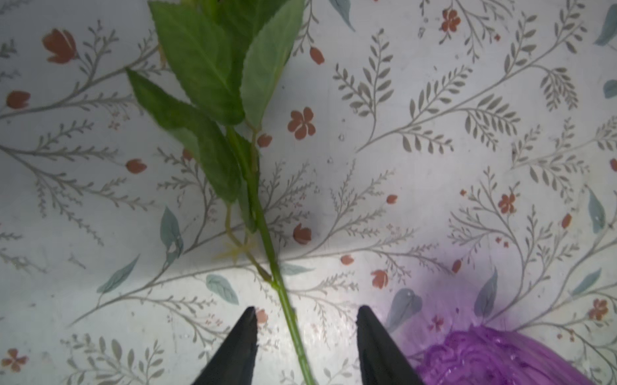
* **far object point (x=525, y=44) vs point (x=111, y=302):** Point (x=525, y=44)
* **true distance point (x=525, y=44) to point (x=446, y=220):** 12 centimetres
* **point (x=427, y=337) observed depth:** 15 centimetres
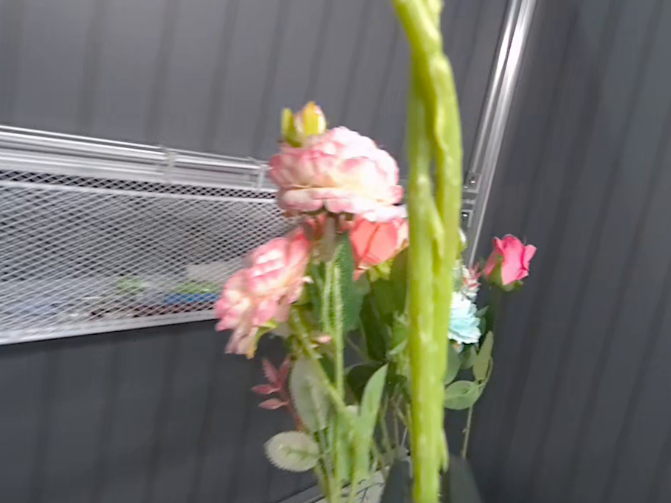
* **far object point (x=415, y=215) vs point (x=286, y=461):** Point (x=286, y=461)
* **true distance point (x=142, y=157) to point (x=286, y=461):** 32 centimetres
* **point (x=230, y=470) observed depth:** 74 centimetres
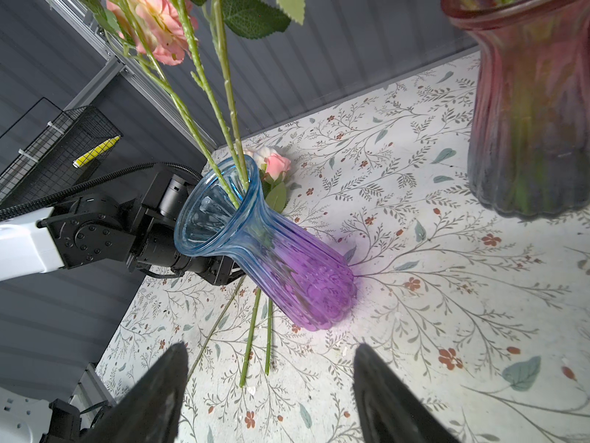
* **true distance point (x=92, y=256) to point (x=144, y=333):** 38 centimetres
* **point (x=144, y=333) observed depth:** 55 centimetres
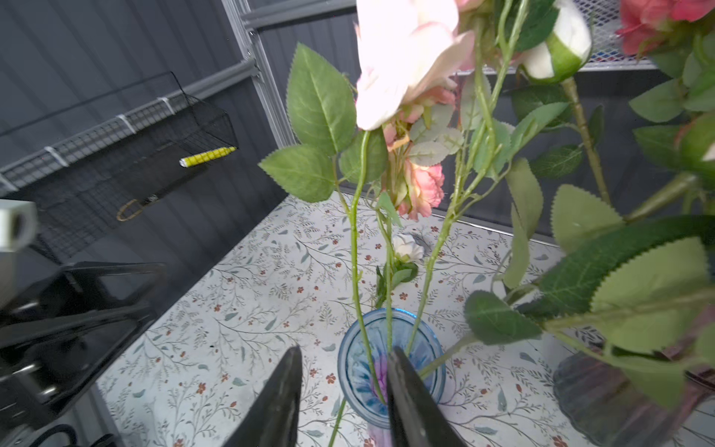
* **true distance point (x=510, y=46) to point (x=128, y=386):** 78 centimetres
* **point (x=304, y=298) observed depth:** 57 centimetres
